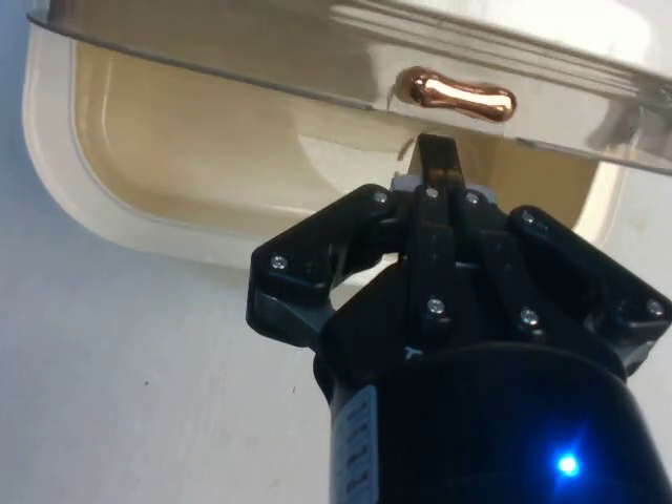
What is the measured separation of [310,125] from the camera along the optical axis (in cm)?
49.7

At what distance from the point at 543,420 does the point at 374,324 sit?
0.142 ft

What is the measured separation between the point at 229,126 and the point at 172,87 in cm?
4.8

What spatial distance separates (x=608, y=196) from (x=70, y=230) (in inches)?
14.84

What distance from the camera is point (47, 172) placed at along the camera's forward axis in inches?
12.92

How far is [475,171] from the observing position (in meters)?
0.520

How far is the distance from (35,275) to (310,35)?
1.137ft

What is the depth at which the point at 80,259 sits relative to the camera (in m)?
0.482

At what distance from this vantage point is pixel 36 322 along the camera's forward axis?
0.483 m

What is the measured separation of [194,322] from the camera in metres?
0.508

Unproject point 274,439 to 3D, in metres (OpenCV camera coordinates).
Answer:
(-0.053, 0.148, 0.537)

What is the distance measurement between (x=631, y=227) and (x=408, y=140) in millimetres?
228

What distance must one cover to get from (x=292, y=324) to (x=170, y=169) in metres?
0.350

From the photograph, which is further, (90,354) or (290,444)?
(290,444)

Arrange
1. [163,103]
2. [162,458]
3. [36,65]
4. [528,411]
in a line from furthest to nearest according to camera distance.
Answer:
1. [162,458]
2. [163,103]
3. [36,65]
4. [528,411]

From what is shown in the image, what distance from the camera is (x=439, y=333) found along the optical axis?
0.132 meters

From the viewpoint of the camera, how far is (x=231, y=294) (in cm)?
51.0

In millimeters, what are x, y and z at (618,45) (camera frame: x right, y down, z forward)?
(107, -83, 245)

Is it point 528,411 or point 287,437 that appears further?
point 287,437

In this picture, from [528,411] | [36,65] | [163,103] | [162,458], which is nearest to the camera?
[528,411]

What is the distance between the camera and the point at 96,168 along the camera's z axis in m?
0.340

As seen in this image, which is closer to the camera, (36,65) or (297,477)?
(36,65)

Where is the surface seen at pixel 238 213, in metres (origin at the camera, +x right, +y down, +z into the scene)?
(-0.075, -0.037, 0.481)
